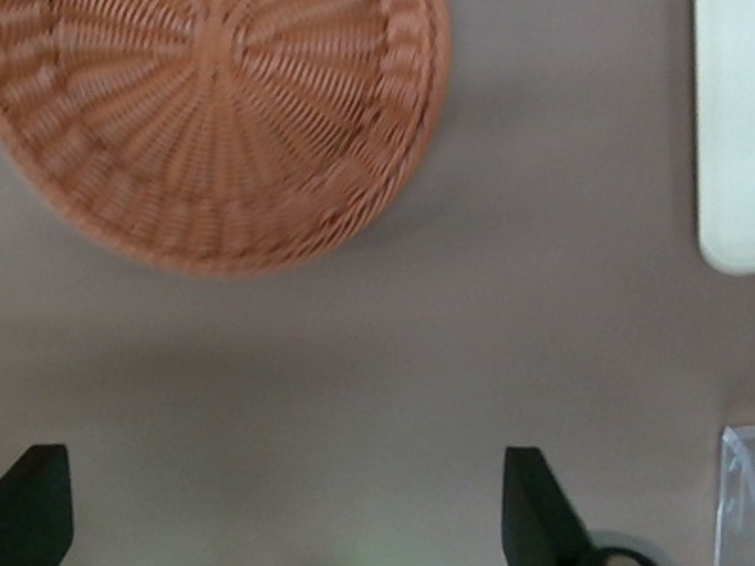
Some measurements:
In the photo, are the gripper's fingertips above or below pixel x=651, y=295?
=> Below.
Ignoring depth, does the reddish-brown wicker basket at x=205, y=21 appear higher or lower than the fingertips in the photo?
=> Higher.
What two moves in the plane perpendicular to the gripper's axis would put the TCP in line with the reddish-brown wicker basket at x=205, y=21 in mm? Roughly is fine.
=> 78 mm left; 128 mm up.
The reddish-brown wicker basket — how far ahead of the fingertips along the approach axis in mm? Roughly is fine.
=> ~339 mm.
